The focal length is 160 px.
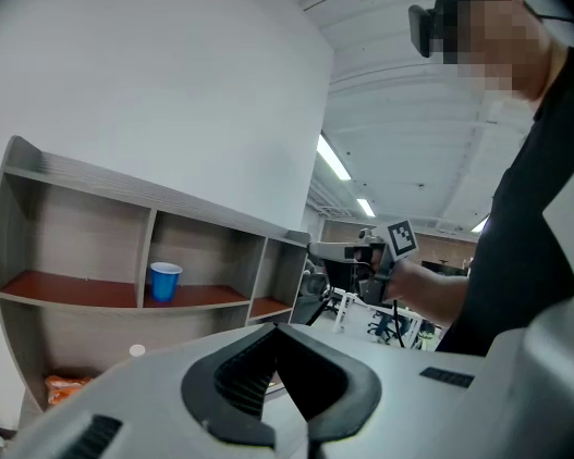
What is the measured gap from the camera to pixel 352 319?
3.289 m

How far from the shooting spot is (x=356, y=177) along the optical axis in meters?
3.140

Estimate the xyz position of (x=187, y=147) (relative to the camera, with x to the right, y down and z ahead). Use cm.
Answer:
(-27.3, -23.8, 39.6)

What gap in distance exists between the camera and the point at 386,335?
94.84 inches

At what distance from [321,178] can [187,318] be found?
358.4 cm

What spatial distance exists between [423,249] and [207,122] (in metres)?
5.514

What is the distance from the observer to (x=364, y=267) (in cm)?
26.9

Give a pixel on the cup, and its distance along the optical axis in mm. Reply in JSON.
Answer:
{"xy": [163, 281], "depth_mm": 292}

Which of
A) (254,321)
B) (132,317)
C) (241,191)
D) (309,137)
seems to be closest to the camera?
(132,317)

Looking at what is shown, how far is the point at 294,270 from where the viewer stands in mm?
697

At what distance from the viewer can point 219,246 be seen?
51.2cm

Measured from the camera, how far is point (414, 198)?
3.093 metres

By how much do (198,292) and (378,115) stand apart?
2298mm

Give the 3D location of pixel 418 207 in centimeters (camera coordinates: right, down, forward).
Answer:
(311.3, -57.5, 337.5)

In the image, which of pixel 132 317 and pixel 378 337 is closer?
pixel 132 317

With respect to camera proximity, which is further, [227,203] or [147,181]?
[227,203]

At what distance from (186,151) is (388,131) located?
2287 millimetres

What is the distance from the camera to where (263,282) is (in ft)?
2.272
